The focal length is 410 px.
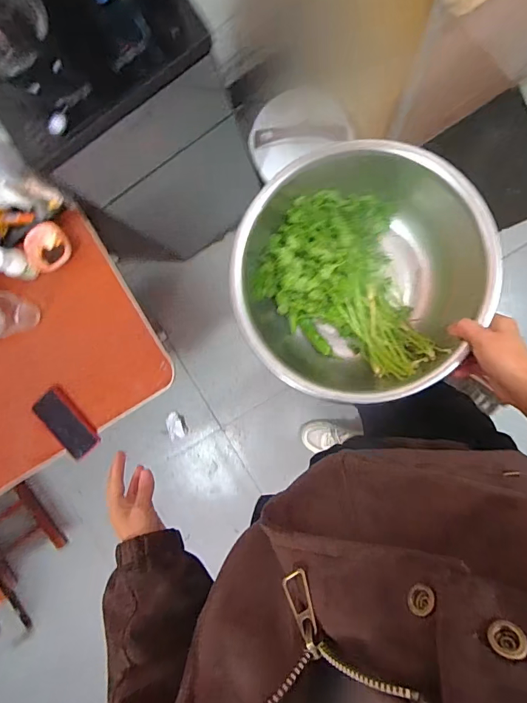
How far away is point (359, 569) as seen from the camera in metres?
0.180

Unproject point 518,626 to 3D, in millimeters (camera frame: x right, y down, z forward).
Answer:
(81, 87, 130)

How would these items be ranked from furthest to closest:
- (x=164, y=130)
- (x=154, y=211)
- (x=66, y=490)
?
(x=66, y=490) > (x=154, y=211) > (x=164, y=130)

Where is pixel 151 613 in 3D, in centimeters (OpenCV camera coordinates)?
(-11.3, 26.5, 41.8)

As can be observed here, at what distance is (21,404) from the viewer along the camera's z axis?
94.5 cm

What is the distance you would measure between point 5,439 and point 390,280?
930 millimetres

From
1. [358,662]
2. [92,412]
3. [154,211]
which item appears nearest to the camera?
[358,662]

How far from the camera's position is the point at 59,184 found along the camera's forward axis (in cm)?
81.2

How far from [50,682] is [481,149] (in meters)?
2.175

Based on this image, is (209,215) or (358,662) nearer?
(358,662)

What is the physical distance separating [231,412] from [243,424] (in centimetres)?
5.5

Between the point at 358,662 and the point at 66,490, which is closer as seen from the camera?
the point at 358,662

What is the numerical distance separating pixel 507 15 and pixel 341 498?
136.2 centimetres

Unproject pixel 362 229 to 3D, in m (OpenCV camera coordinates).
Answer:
(0.129, -0.160, 0.540)

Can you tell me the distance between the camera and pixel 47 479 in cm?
134.6

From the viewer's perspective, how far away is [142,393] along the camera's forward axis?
0.898 meters

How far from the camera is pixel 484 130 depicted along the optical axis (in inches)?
45.45

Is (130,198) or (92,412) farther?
(130,198)

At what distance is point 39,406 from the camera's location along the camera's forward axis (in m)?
0.910

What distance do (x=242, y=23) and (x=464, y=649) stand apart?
1210 millimetres

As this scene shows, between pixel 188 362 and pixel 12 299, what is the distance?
0.562 metres

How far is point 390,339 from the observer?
52.6cm

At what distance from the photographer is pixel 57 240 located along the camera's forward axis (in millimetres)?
874
